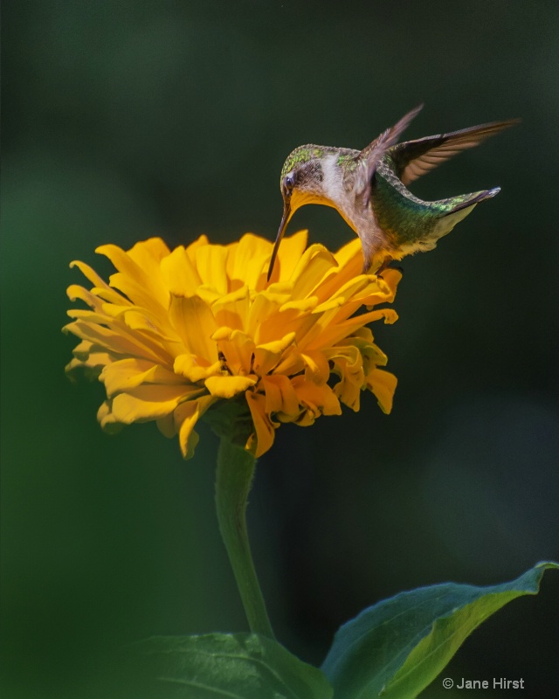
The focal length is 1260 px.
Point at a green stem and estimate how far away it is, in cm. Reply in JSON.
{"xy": [237, 529], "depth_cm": 31.1}
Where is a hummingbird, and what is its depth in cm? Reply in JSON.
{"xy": [383, 189], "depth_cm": 36.5}
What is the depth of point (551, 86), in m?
0.445
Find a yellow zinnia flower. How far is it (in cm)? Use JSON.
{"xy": [231, 336], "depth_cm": 29.6}
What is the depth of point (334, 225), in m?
0.509
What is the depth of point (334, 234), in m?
0.502
